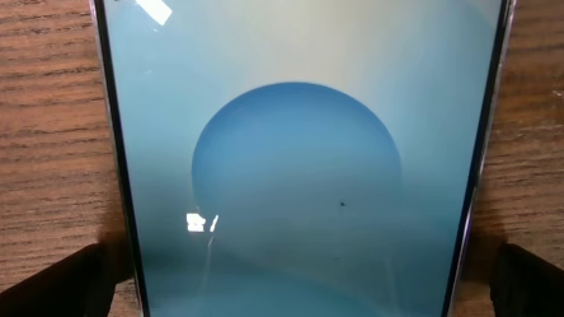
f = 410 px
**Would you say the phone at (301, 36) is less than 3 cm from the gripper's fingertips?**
no

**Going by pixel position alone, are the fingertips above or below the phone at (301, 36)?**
below

